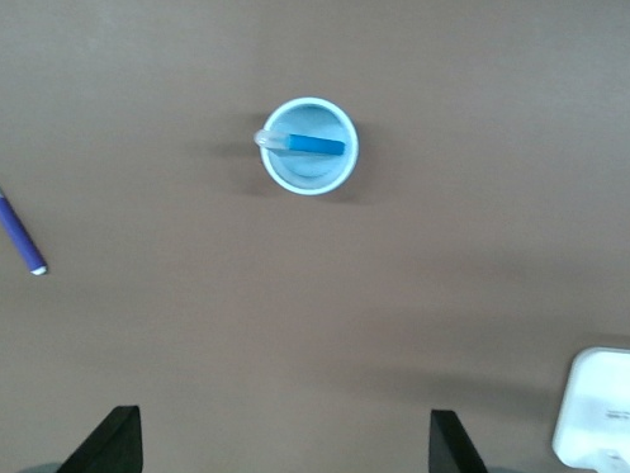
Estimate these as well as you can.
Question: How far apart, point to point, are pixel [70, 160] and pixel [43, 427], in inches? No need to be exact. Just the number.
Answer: 14

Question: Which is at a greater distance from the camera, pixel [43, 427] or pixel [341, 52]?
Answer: pixel [43, 427]

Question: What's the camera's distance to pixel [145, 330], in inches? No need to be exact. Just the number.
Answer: 24

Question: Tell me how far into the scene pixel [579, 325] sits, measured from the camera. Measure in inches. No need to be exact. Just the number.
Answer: 24

